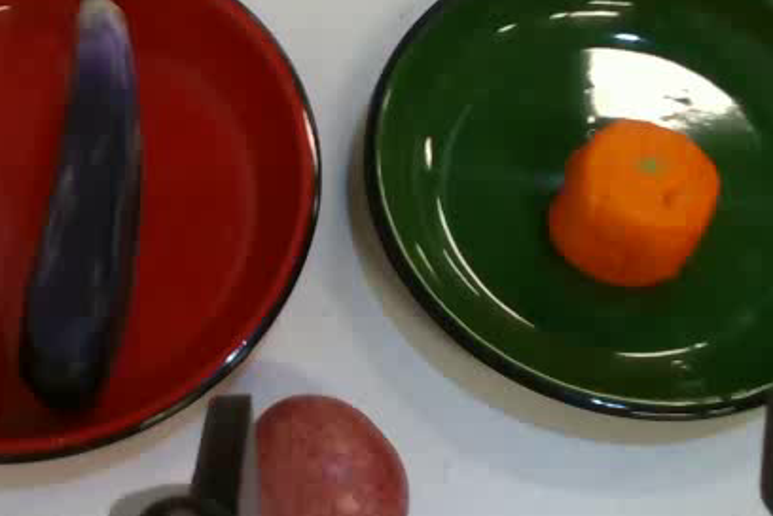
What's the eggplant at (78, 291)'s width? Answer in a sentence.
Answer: The true width of the eggplant at (78, 291) is 35 millimeters.
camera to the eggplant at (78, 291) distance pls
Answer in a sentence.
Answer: The distance between the lens and the eggplant at (78, 291) is 443 millimeters.
